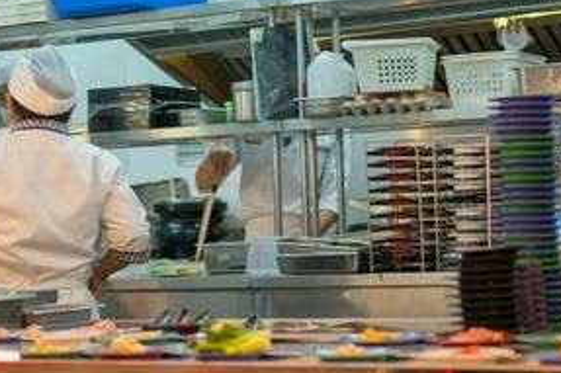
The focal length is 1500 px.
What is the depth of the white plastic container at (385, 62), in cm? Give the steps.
Endpoints: (348, 51), (440, 47)
Physical size ≈ 33.7 cm
Size in the image = √((440 - 348)² + (51 - 47)²) = 92 px
Distance = focal length × physical size / size in the image = 1500 × 33.7 / 92 = 549.5 cm
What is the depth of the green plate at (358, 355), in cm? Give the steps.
Endpoints: (318, 356), (398, 356)
Physical size ≈ 11.0 cm
Size in the image = 398 - 318 = 80 px
Distance = focal length × physical size / size in the image = 1500 × 11.0 / 80 = 206.2 cm
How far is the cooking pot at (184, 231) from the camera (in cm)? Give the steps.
Endpoints: (152, 229), (224, 229)
Physical size ≈ 32.8 cm
Size in the image = 224 - 152 = 72 px
Distance = focal length × physical size / size in the image = 1500 × 32.8 / 72 = 683.3 cm
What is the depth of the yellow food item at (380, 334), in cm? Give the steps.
Endpoints: (359, 333), (399, 338)
Physical size ≈ 6.1 cm
Size in the image = √((399 - 359)² + (338 - 333)²) = 40 px
Distance = focal length × physical size / size in the image = 1500 × 6.1 / 40 = 228.8 cm
